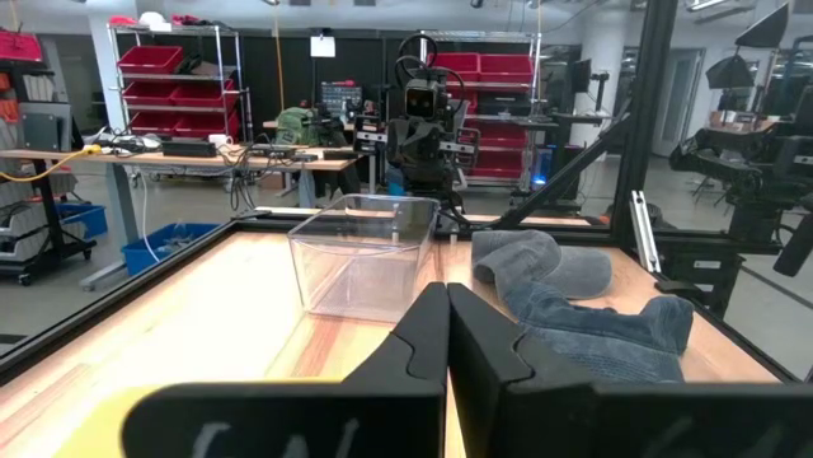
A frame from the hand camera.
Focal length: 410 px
How far does the hand have to reach forward to get level with the blue denim hat located at (628, 347)? No need to be exact.
8 inches
Where does the blue denim hat located at (628, 347) sit laterally compared with the fingertips? No need to be exact.
right by 7 inches
